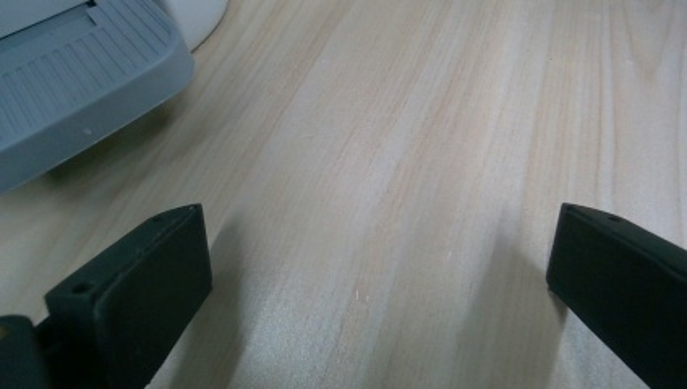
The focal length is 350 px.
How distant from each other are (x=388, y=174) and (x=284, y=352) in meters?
0.060

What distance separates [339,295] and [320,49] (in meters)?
0.096

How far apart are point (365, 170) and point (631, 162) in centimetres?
8.9

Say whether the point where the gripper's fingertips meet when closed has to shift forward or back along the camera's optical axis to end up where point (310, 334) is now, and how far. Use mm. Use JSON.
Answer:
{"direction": "back", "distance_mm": 23}

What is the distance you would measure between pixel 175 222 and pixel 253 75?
0.077m

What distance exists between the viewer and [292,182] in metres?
0.111

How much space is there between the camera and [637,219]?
0.106m

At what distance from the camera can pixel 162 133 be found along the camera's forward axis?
0.119 metres

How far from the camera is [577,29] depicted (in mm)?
147

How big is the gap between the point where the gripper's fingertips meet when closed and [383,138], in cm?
2.7

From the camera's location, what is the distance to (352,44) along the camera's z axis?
0.141 m

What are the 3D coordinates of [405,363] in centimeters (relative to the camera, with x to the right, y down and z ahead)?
(1.6, 4.2, 8.8)

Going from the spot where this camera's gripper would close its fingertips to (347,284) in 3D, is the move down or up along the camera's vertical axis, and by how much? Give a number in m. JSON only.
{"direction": "down", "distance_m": 0.017}

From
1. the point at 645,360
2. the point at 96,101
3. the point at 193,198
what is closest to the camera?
the point at 645,360

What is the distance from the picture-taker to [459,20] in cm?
14.9

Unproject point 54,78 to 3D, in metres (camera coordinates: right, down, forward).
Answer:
(-0.072, -0.029, 0.087)

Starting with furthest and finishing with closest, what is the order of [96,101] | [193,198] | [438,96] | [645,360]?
[438,96], [193,198], [96,101], [645,360]

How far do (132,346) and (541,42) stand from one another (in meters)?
0.169

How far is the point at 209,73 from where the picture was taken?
132mm

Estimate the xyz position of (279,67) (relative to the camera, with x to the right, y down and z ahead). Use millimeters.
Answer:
(-25, -49, 134)

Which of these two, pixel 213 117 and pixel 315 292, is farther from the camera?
pixel 213 117

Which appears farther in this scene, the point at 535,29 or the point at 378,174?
the point at 535,29

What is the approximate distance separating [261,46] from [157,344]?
0.114 m

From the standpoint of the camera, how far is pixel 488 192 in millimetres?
110

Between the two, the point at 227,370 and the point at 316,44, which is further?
the point at 316,44

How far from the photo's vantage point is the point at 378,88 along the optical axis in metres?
0.130

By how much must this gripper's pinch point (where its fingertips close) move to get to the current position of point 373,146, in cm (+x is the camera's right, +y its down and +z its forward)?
(0.0, -2.4, 0.4)
